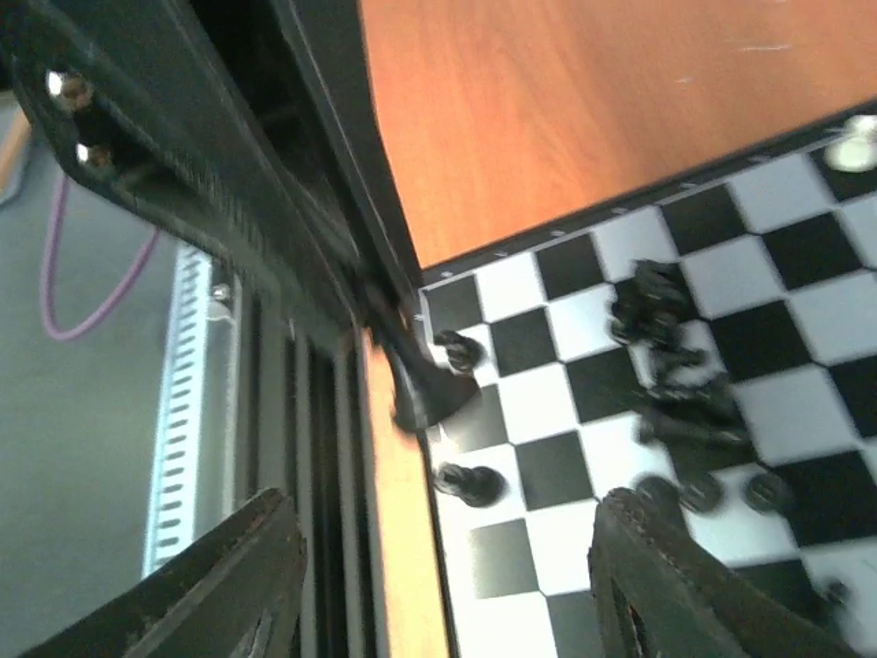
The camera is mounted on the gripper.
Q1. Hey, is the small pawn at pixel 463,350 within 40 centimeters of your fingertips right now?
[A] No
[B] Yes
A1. B

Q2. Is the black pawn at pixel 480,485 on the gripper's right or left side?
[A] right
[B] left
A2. A

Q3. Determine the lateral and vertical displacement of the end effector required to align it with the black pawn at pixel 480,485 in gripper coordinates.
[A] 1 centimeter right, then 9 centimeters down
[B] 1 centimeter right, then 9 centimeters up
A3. A

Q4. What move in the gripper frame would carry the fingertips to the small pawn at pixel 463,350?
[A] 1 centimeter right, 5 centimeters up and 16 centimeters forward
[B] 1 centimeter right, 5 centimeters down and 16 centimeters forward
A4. B

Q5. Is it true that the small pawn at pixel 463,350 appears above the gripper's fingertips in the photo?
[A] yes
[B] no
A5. A

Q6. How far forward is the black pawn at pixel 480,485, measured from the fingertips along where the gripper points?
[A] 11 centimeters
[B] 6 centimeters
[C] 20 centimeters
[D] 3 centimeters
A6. A

